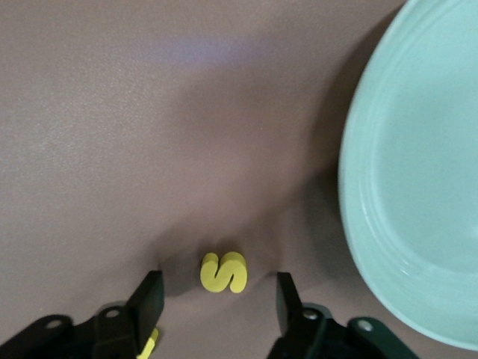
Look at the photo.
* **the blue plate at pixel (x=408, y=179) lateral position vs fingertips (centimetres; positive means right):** 9.3
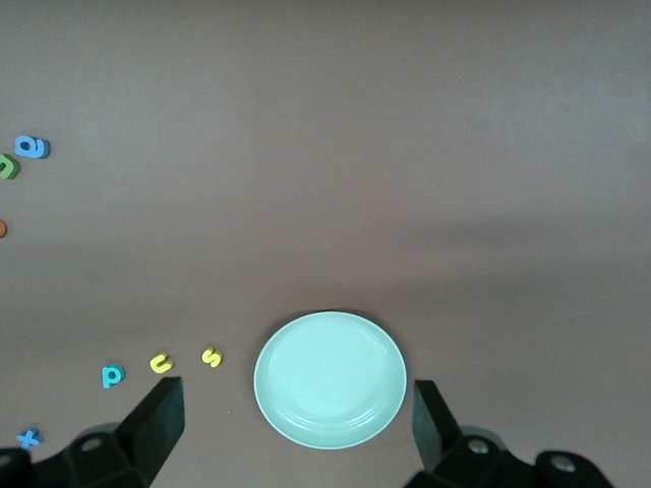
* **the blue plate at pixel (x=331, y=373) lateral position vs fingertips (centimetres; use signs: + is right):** 1.8
